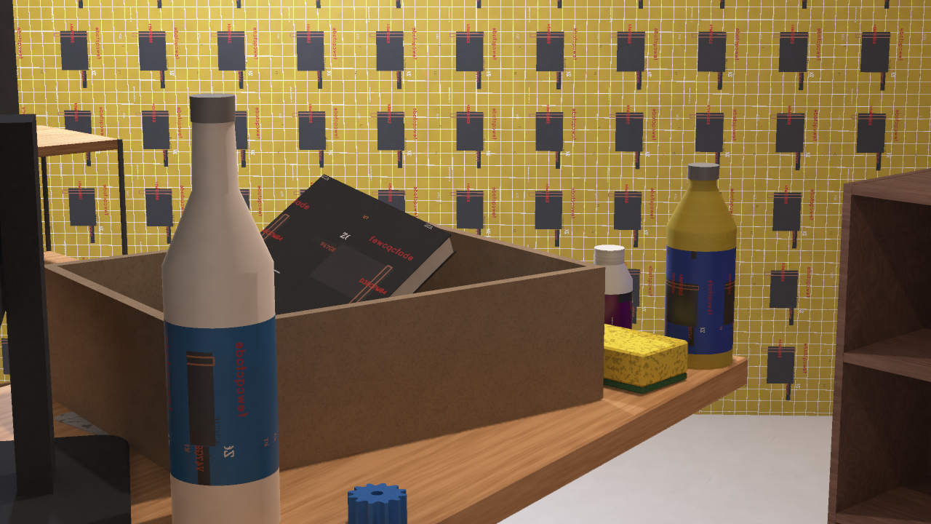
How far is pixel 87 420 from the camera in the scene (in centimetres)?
133.4

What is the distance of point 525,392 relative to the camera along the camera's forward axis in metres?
1.344

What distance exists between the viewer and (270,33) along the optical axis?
13.681 feet

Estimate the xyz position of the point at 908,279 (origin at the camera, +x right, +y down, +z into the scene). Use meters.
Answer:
(0.786, 0.032, 2.773)

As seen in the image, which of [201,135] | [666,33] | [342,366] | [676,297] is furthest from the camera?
[666,33]

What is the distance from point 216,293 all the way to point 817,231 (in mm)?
3361

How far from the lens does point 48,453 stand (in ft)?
3.696

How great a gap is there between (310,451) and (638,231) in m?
3.070

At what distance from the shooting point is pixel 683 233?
147.6cm

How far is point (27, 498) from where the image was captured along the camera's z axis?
112.3cm

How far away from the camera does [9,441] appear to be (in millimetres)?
1253

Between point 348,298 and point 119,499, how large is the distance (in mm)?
305

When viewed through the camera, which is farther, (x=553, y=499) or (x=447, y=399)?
(x=553, y=499)

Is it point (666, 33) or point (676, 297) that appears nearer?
point (676, 297)

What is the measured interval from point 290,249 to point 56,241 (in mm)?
3068

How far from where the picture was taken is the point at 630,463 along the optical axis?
12.844 ft

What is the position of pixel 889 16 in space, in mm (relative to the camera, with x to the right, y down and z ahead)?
(1106, -641, 4082)

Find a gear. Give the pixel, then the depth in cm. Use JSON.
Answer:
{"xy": [377, 505], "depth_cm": 108.0}
